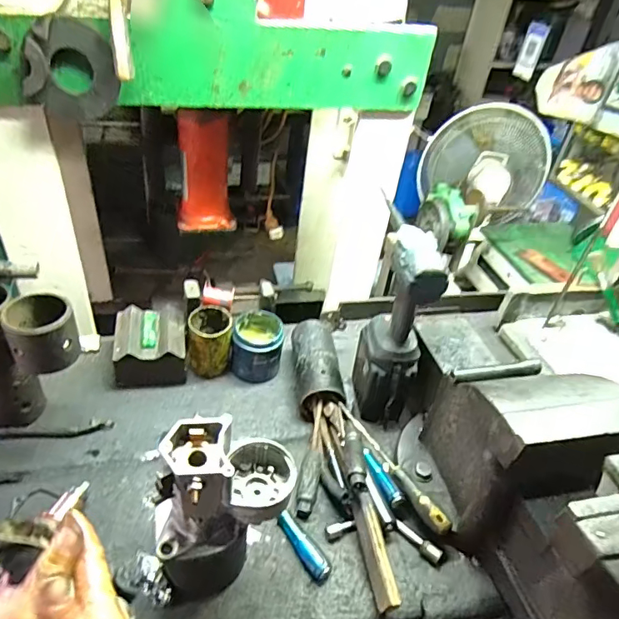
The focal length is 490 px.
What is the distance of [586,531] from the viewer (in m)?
0.441

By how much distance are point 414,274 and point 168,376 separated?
45.9 centimetres

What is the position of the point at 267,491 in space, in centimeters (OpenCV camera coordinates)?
(-5.0, 21.2, 54.8)

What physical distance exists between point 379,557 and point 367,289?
2.174 feet

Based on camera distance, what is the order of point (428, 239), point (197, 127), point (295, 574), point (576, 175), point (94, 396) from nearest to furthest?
point (295, 574), point (428, 239), point (94, 396), point (197, 127), point (576, 175)

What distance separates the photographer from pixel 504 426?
539 mm

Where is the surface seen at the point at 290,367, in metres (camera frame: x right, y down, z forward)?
(-0.038, 0.112, 0.905)

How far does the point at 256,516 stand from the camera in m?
0.502

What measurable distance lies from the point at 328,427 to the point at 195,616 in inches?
13.30

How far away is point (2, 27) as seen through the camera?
685 mm

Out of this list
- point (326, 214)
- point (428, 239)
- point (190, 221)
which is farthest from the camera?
point (326, 214)

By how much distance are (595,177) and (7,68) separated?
1649 millimetres

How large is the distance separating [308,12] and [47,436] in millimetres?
789

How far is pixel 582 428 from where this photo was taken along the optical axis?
1.730ft

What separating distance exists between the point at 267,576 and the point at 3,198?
0.768 metres

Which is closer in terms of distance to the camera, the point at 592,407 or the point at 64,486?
the point at 592,407

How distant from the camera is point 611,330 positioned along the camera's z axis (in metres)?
1.096

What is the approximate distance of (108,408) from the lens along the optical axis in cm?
78.9

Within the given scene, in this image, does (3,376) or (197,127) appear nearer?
(3,376)

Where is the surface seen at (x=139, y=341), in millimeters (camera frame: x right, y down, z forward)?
(-294, 58, 815)

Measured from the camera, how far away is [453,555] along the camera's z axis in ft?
2.216

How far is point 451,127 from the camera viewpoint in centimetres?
175.8
